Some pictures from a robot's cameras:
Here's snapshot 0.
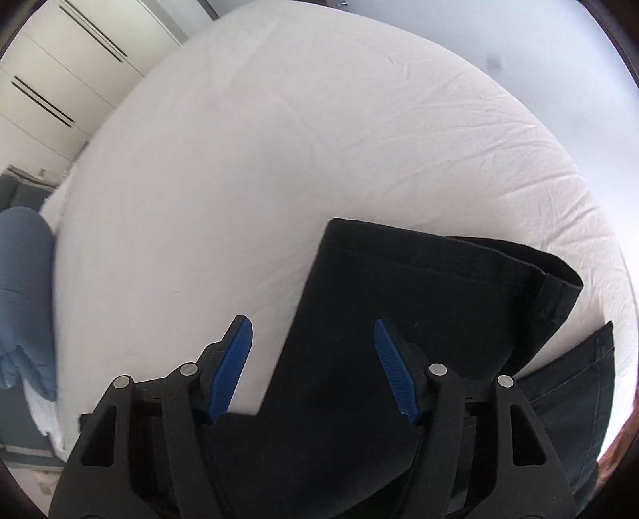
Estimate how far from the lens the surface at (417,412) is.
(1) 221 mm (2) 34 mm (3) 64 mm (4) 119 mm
3
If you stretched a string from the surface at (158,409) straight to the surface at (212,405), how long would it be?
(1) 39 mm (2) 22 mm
2
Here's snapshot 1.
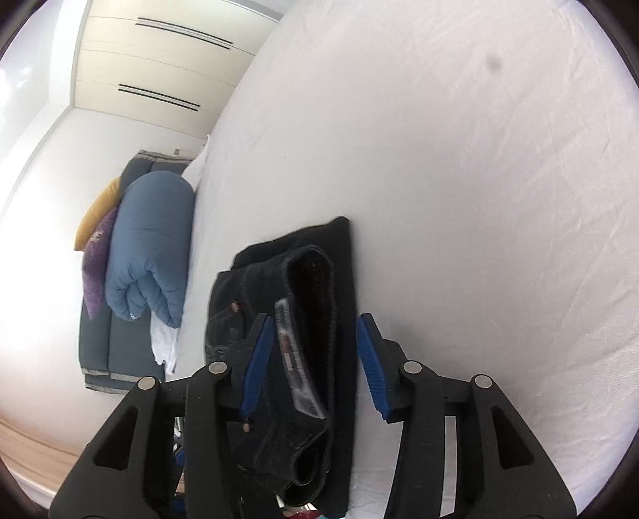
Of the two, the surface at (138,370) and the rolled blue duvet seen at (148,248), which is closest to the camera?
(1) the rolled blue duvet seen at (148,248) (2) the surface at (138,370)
1
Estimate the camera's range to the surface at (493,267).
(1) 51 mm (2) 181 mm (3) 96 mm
3
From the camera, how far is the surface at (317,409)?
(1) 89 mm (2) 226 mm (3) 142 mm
3
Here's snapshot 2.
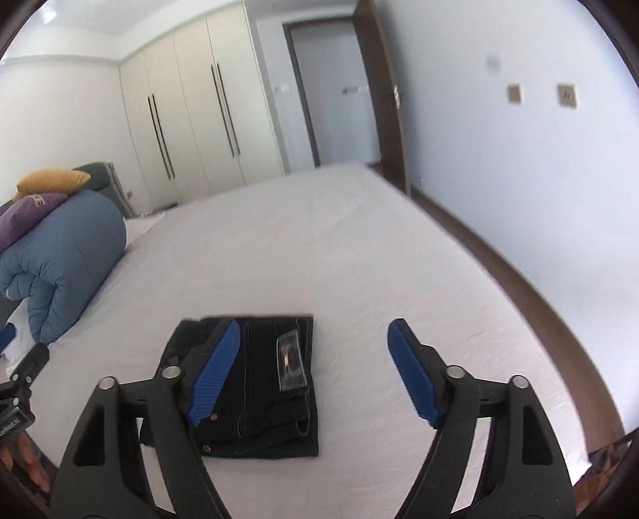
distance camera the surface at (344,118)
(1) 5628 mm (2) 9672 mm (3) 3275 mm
3
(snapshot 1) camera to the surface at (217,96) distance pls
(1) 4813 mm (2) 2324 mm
2
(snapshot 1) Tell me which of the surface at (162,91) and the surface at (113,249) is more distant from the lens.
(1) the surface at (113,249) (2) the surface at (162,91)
2
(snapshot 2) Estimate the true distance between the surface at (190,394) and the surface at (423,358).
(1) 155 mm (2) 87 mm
2
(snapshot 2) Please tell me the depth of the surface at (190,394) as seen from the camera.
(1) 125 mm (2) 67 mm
2
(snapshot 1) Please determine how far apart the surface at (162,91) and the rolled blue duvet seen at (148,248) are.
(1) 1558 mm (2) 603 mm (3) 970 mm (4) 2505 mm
4
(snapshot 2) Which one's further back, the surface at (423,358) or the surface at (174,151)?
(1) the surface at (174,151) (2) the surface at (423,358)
1
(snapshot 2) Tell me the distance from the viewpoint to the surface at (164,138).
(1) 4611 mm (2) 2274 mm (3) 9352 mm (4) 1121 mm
2
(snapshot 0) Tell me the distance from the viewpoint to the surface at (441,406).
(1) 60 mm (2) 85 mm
1
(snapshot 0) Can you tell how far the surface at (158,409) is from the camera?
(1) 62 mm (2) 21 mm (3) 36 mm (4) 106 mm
1
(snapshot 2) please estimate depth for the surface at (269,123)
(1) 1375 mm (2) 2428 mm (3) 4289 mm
2
